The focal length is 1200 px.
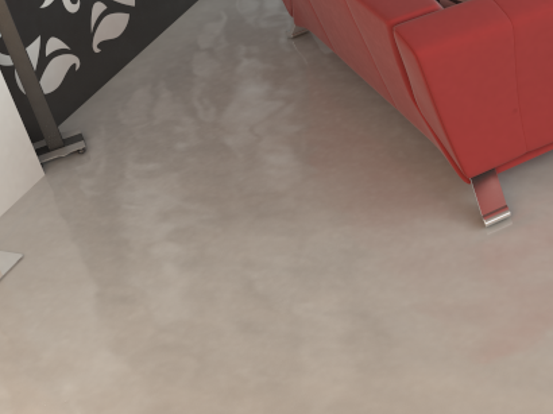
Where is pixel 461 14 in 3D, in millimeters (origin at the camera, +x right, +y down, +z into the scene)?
(591, -615, 3764)

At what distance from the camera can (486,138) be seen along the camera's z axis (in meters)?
3.97

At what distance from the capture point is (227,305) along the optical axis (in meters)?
4.03

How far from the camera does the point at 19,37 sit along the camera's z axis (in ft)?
15.9

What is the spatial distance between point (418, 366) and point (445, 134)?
2.67 feet

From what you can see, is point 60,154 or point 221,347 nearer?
point 221,347

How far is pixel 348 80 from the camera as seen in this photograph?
16.7 feet

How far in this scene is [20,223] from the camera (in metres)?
4.79

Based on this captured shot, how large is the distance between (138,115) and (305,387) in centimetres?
206

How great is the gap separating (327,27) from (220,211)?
0.88 meters

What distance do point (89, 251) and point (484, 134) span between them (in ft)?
5.06

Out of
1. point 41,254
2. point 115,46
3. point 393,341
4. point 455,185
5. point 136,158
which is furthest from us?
point 115,46

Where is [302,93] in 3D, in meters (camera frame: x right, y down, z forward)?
(0.11, -0.48, 5.09)

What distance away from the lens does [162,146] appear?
5019mm

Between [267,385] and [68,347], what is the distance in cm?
78

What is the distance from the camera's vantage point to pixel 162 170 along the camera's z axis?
15.9 feet

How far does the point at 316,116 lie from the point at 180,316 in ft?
4.04

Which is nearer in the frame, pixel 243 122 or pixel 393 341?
pixel 393 341

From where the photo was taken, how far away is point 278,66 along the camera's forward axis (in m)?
5.35

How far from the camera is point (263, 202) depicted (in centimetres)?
448

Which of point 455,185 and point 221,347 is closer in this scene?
point 221,347

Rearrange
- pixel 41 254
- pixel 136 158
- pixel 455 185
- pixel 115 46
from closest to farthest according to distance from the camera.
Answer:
pixel 455 185 → pixel 41 254 → pixel 136 158 → pixel 115 46

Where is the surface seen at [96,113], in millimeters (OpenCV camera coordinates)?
(-801, -417, 5405)
